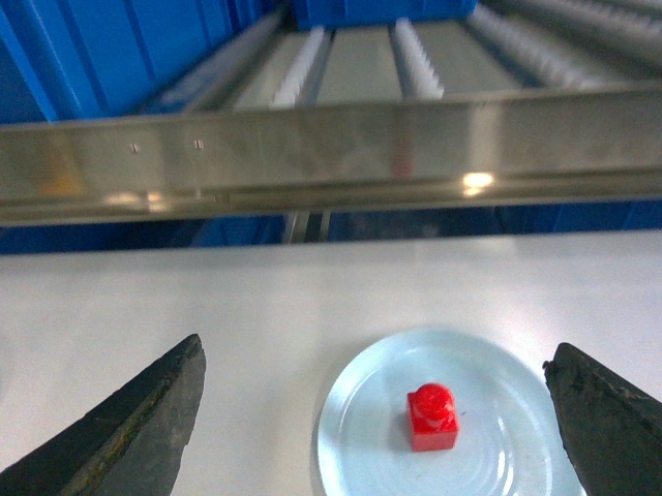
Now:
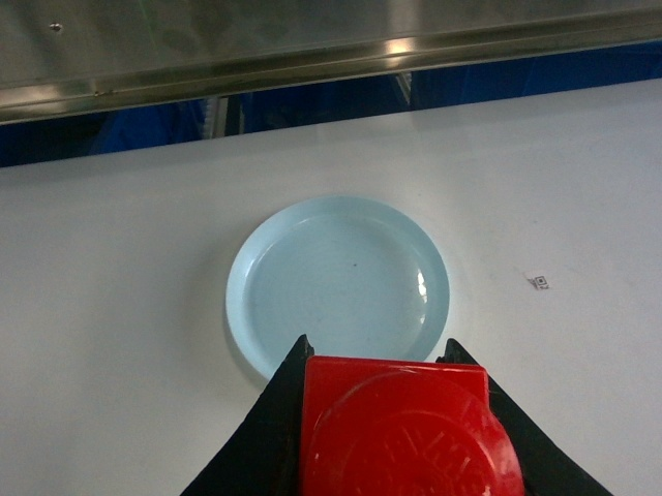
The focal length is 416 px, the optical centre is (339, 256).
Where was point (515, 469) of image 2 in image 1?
on the gripper
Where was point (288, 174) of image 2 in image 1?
[383, 289]
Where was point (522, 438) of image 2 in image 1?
on the gripper
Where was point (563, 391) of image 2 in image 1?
out of view
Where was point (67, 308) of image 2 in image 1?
hidden
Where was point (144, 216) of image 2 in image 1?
[235, 317]
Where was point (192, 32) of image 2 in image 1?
[316, 155]
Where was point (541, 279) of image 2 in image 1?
out of view
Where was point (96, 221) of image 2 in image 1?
[190, 316]
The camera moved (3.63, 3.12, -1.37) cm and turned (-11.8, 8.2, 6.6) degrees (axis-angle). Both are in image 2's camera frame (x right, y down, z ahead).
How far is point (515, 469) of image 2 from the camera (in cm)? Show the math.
Match in image 1: it moves with the camera, so can't triangulate
Estimated depth ≈ 6.2 cm
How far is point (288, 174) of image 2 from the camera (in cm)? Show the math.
Match in image 1: (383, 289)
Lens distortion: small
Without the rotation = (383, 289) rotated by (11.8, -8.2, -6.6) degrees = (322, 201)
Disparity in x = 322 - 288 = 34 px
Pixels from centre = 322 - 339 = -17 px
Depth = (focal length * move right - pixels from centre * move ahead) / disparity = (416 * 3.63 - (-17) * (-1.37)) / 34 = (1510.08 - 23.29) / 34 = 1486.79 / 34 = 43.7 cm
